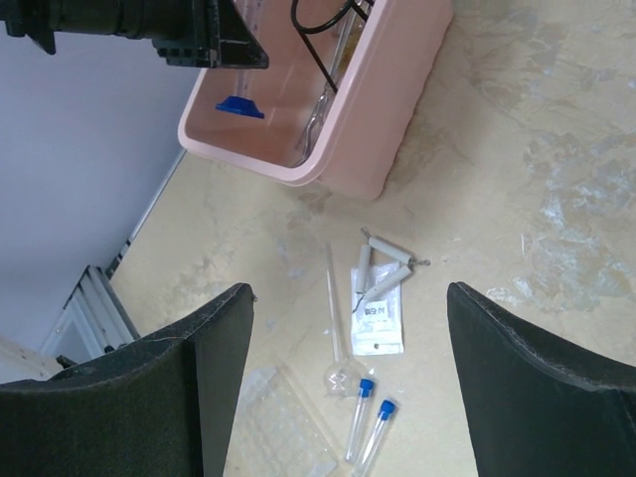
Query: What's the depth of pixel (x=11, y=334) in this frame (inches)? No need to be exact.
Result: 31in
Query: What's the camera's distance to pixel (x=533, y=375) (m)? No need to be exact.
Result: 0.08m
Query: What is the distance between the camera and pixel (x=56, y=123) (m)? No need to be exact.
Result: 0.65m
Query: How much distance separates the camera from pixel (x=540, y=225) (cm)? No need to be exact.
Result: 38cm
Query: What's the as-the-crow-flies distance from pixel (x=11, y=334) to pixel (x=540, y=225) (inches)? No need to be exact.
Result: 34in
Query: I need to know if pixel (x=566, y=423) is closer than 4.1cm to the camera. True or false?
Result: False
